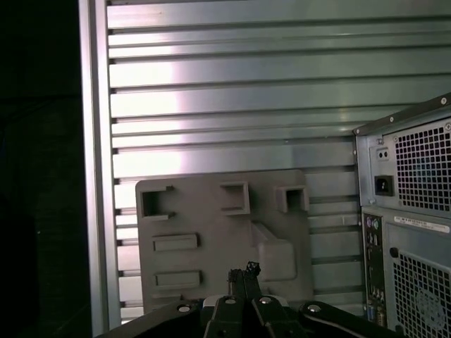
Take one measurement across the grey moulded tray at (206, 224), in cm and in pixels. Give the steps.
Physical size ≈ 21.8 cm
Opposite edges: (139, 246), (309, 234)
Size in pixels = √((309 - 139)² + (246 - 234)²) = 170 px
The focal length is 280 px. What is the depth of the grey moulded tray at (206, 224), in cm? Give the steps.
Depth = focal length × physical size / size in pixels = 280 × 21.8 / 170 = 35.9 cm
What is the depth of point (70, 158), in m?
1.189
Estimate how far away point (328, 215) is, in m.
0.368
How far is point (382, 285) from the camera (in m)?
0.319
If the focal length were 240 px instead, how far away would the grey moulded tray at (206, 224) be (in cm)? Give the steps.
Depth = focal length × physical size / size in pixels = 240 × 21.8 / 170 = 30.8 cm
